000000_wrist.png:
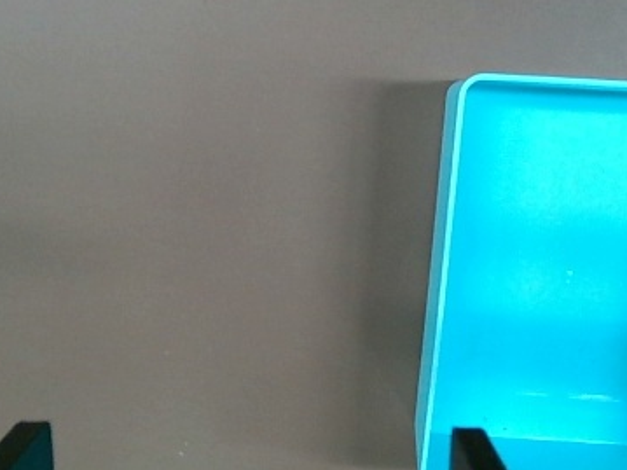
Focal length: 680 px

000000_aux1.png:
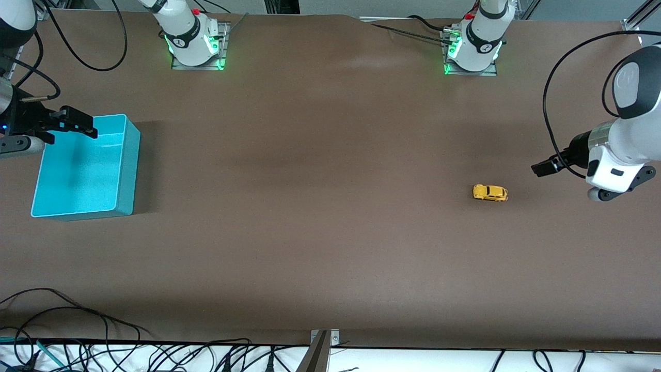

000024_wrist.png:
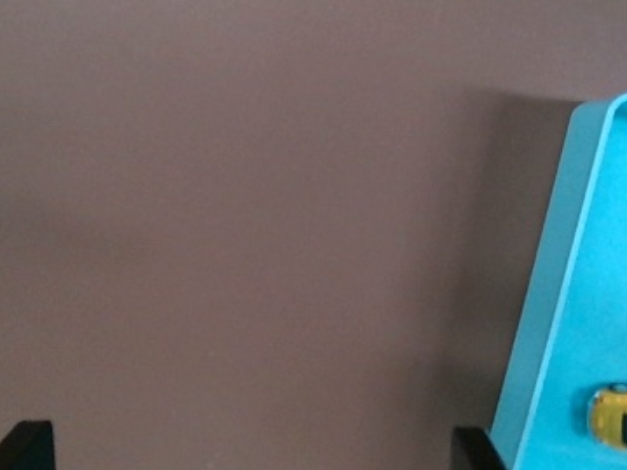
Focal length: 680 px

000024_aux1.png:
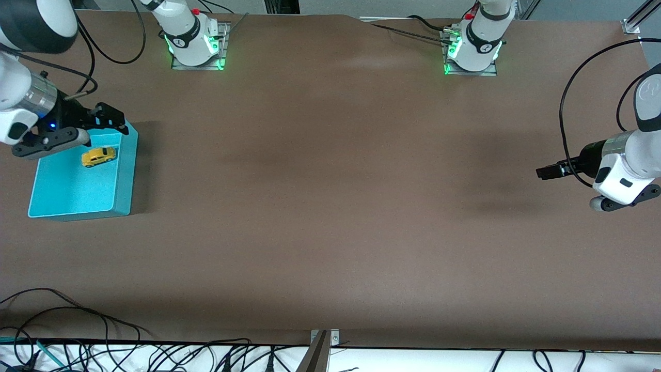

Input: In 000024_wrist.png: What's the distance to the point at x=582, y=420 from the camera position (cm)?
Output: 51.1 cm.
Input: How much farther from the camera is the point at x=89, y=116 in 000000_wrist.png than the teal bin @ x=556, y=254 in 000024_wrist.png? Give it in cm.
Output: 12.5 cm.
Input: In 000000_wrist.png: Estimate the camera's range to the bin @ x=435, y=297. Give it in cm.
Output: 48.7 cm.
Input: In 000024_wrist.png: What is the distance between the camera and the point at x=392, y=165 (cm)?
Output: 47.9 cm.
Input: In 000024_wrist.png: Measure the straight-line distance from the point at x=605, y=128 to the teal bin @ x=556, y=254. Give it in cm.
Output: 8.1 cm.
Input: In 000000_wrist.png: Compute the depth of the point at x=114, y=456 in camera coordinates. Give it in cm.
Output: 60.3 cm.
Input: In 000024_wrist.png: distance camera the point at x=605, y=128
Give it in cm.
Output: 35.1 cm.
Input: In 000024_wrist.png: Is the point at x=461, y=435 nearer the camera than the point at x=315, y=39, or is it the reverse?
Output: The point at x=461, y=435.
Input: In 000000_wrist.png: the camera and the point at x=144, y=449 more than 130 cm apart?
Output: No.
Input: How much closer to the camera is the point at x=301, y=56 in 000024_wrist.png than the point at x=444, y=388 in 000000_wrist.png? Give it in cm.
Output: 11.0 cm.
